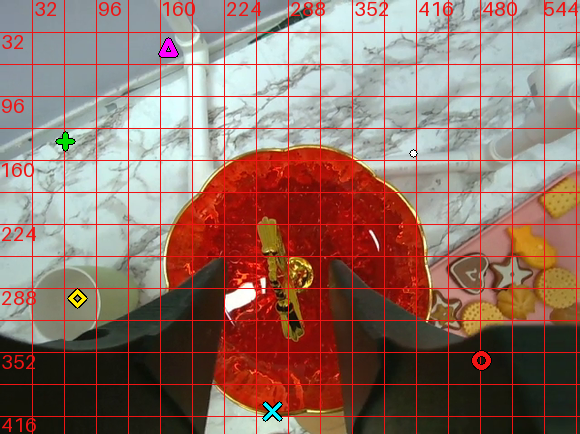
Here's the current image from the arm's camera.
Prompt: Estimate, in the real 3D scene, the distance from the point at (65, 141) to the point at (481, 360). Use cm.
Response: 60.1 cm

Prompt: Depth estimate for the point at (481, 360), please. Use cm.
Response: 3.5 cm

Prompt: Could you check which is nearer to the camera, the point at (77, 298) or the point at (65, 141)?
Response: the point at (77, 298)

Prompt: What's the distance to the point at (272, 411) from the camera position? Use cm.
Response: 19.9 cm

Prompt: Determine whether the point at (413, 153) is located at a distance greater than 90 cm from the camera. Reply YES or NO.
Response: NO

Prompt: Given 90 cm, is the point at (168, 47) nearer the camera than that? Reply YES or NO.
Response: YES

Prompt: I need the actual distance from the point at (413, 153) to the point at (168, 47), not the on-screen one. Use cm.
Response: 35.9 cm

